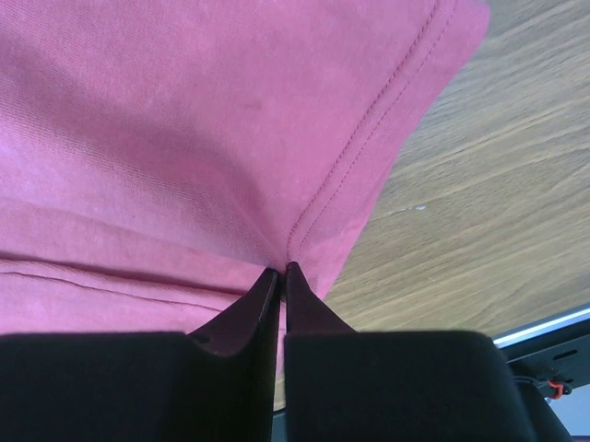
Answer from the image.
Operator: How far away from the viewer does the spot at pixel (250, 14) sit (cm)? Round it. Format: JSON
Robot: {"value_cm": 11}
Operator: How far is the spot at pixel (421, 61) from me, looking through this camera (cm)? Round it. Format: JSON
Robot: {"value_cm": 13}
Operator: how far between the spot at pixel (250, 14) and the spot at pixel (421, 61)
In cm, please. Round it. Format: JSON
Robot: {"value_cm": 6}
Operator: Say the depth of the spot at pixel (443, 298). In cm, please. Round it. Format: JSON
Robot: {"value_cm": 20}
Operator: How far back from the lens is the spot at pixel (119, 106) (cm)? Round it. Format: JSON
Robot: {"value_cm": 12}
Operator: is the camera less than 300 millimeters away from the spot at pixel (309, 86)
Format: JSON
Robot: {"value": true}
